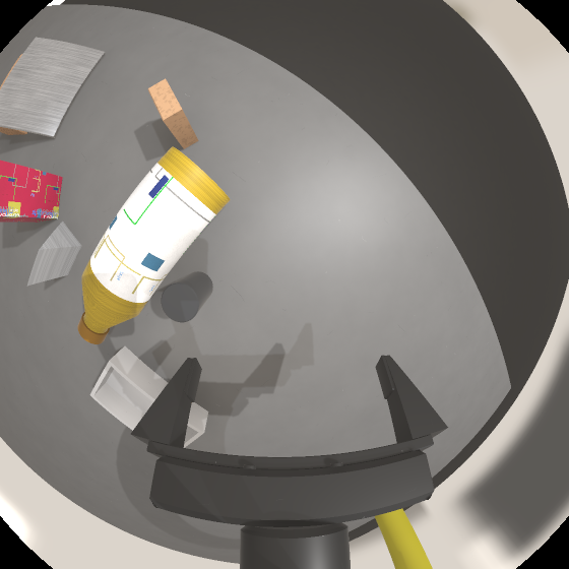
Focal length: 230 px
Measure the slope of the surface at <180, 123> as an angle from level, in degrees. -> 90 degrees
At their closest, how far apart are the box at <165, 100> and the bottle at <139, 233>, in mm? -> 14 millimeters
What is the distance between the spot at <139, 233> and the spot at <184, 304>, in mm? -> 55 millimeters
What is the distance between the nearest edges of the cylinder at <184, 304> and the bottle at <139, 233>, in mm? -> 10 millimeters
